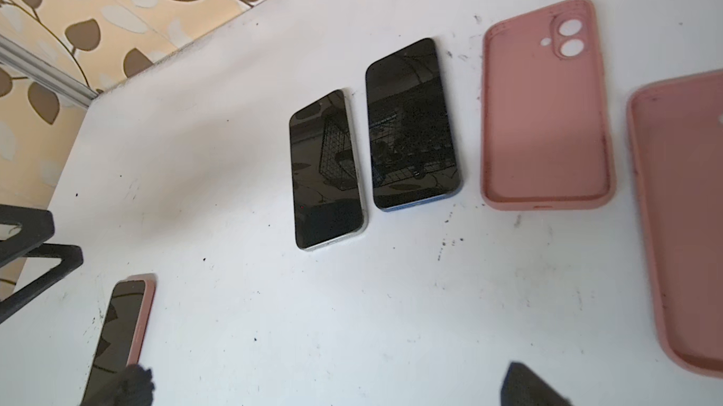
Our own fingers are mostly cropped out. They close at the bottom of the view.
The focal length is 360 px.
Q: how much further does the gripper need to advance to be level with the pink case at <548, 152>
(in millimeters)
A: That'd be 157 mm.
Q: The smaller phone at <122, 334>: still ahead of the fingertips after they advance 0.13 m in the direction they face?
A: Yes.
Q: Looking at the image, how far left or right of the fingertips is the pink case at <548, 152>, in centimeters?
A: 15.3 cm right, approximately.
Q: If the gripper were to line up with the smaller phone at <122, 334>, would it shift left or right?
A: Pretty sure it's left.
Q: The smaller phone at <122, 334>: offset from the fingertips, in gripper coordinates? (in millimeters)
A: It's 224 mm left, 236 mm down and 225 mm forward in the gripper's frame.
